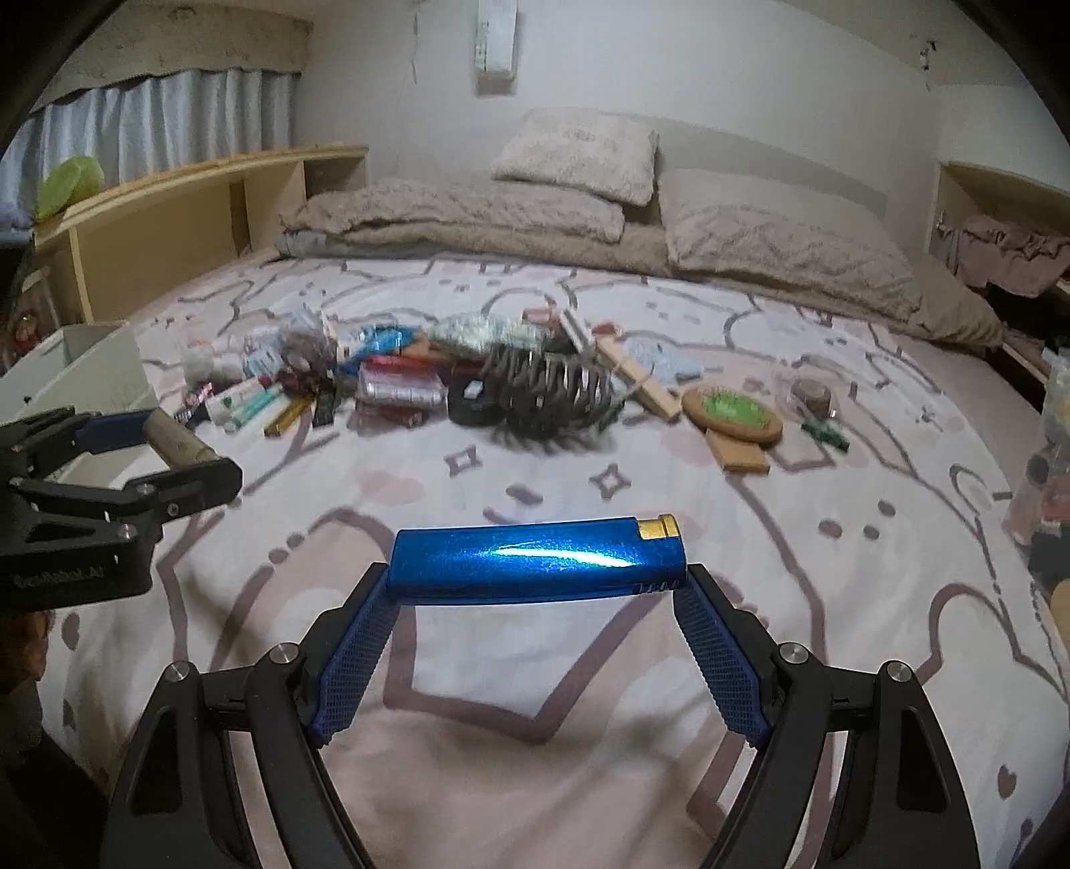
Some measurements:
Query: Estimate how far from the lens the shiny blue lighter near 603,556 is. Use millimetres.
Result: 104 millimetres
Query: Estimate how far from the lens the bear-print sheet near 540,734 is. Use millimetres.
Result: 137 millimetres
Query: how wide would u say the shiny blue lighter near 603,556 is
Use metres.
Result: 0.021 metres
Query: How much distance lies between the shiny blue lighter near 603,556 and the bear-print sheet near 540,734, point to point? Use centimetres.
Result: 9.2 centimetres
